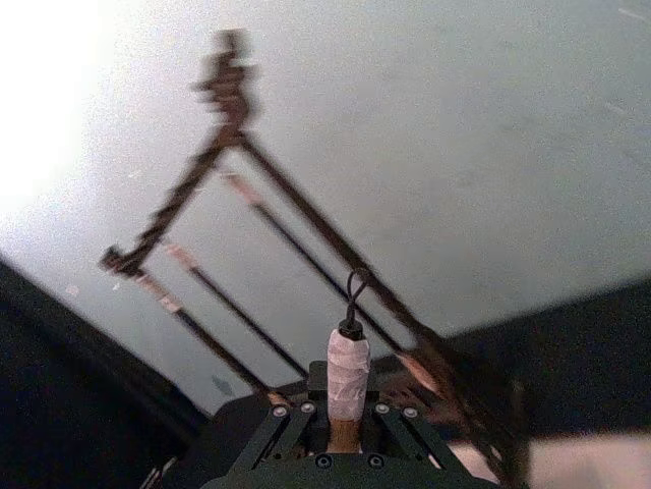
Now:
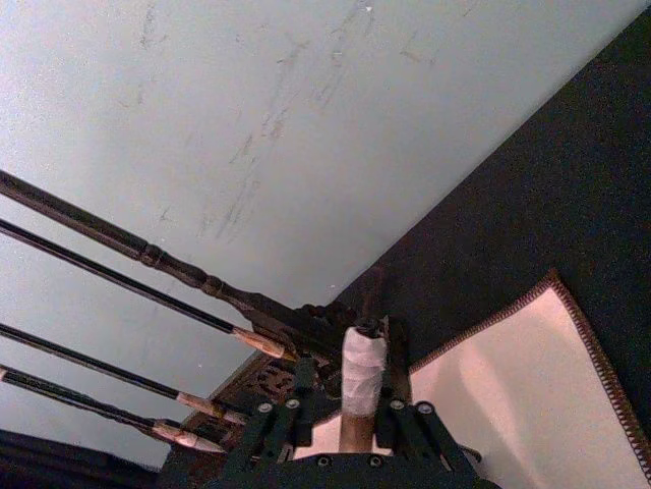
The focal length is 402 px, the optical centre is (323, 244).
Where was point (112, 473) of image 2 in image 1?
[172, 400]
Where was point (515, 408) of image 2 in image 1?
out of view
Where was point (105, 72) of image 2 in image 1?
[342, 91]
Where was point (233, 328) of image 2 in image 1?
[400, 350]
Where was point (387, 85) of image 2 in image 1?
[595, 177]
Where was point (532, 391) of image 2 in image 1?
out of view
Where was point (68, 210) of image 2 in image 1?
[320, 219]
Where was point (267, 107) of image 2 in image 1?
[470, 160]
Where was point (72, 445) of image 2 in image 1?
[149, 364]
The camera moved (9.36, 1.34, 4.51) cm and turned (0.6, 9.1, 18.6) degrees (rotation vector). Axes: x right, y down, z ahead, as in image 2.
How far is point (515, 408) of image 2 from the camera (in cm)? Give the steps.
Same point in image 1: out of view, so can't triangulate
Depth by eye ≈ 21.5 cm
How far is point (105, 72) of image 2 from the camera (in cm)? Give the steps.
Same point in image 1: (342, 91)
Lens distortion: small
With the camera's turn undone = (342, 91) rotated by (-0.6, -9.1, -18.6) degrees = (229, 106)
Parallax in x = 229 - 105 = 124 px
Pixels from centre = 229 - 323 = -94 px
Depth = (focal length × move right - pixels from centre × move ahead) / parallax = (402 × 9.36 - (-94) × 4.51) / 124 = (3762.72 - (-423.94)) / 124 = 4186.66 / 124 = 33.8 cm
